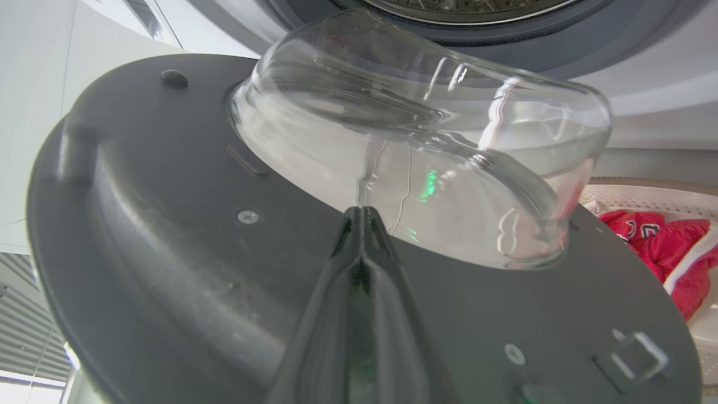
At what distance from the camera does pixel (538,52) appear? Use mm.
It's roughly 291mm from the lens.
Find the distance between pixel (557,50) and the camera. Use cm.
26.9cm or so.
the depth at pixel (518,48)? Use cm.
I'd say 31.5cm.
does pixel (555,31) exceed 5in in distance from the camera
yes
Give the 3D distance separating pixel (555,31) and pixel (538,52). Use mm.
About 24mm.
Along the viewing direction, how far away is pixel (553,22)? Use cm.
Roughly 27.6cm.
